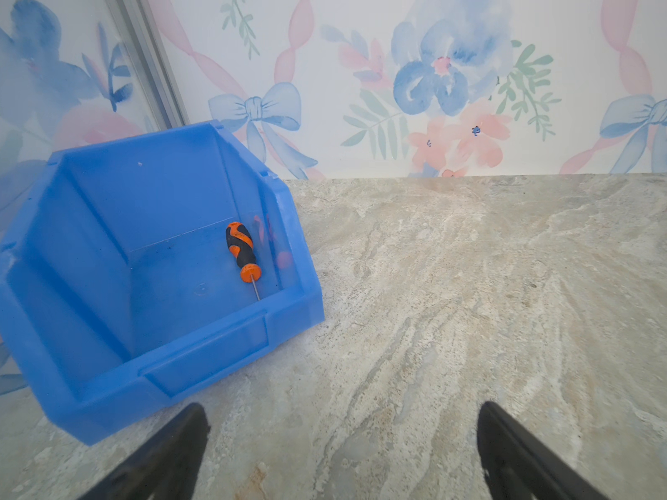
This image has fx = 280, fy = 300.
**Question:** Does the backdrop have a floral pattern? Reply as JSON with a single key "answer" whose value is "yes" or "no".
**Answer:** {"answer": "yes"}

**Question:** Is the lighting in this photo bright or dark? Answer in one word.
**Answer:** Bright

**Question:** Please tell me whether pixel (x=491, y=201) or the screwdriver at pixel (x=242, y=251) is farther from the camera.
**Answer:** Pixel (x=491, y=201), I'd say.

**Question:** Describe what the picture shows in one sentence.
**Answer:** A blue plastic bin holding an orange-and-black screwdriver sits on a beige, stone-patterned surface in front of a wall with pastel flowers and bows, with two dark gripper fingers at the bottom edge.

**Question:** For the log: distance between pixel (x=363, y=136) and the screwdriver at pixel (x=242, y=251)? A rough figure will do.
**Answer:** Best guess: 265 millimeters.

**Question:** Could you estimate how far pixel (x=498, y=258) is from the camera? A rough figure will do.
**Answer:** 290 millimeters.

